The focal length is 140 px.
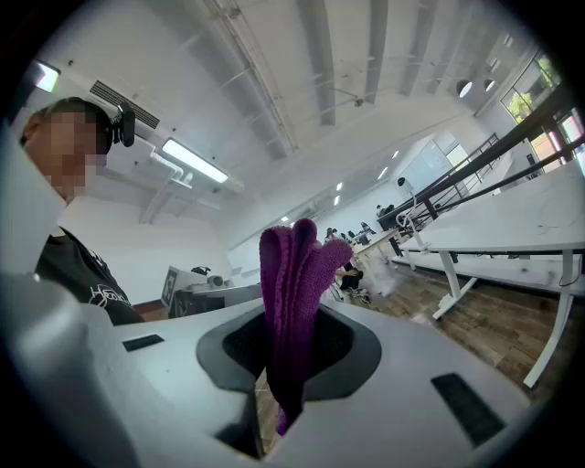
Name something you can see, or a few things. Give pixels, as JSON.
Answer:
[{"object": "folded purple knitted cloth", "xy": [295, 266]}]

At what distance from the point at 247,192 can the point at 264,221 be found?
3.360 ft

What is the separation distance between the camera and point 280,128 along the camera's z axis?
2502mm

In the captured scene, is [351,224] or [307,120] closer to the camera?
[307,120]

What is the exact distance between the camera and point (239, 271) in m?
3.931

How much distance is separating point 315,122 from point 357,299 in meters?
4.108

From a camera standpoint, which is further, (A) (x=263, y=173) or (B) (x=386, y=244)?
(B) (x=386, y=244)

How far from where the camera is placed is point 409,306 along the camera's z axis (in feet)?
4.167

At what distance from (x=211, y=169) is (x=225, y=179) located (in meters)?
0.387

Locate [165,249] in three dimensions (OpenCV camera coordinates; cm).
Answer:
(-248.3, 34.2, 215.8)

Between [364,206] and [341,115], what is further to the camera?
[364,206]

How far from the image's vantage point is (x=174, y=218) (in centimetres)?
268.0

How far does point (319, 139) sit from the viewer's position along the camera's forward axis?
10.961 ft

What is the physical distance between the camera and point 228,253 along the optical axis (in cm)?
389.0

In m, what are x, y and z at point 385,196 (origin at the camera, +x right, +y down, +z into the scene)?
(5.392, -2.008, 6.945)

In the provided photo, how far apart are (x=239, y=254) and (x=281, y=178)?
2.671 meters

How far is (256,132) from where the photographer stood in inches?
96.17

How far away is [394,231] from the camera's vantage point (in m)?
2.046
